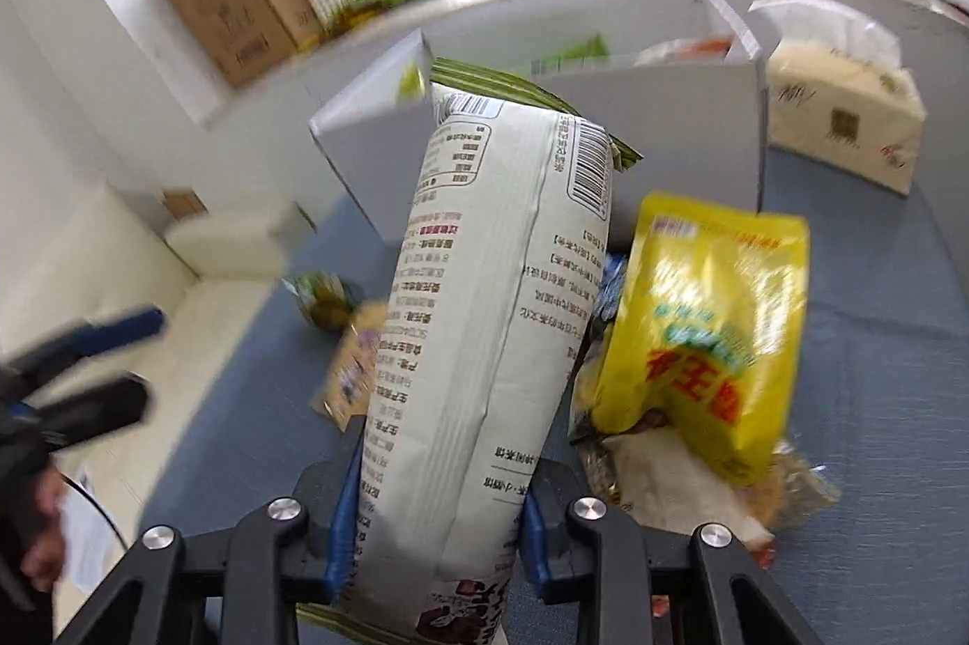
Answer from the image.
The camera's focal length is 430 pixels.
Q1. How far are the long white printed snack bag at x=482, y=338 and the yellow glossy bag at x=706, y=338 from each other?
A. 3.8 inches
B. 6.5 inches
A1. A

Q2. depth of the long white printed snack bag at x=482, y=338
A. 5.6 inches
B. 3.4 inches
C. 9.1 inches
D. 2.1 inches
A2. B

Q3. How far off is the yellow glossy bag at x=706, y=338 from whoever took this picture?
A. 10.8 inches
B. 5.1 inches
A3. B

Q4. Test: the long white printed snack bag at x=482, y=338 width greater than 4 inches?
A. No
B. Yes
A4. A

